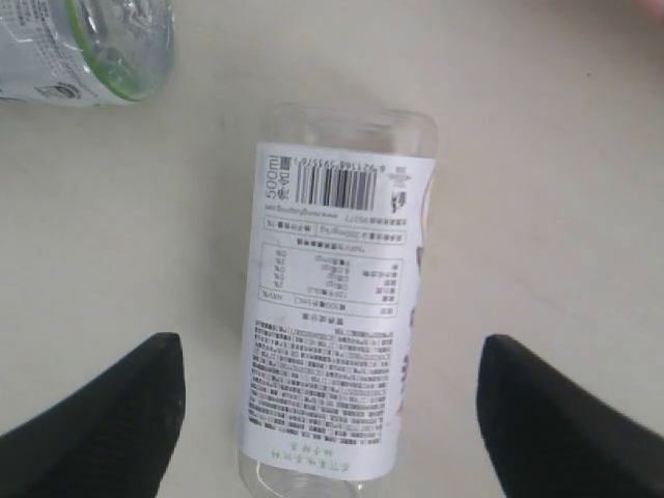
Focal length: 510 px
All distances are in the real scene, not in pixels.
spatial distance the spot at pixel x=406, y=161 to the spot at pixel x=618, y=302:
11.5 cm
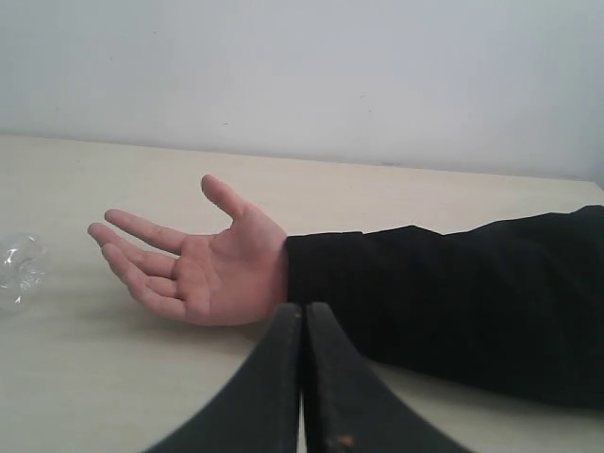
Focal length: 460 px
spatial distance the spot at pixel x=461, y=176 to the spot at pixel x=383, y=141:
12.3 cm
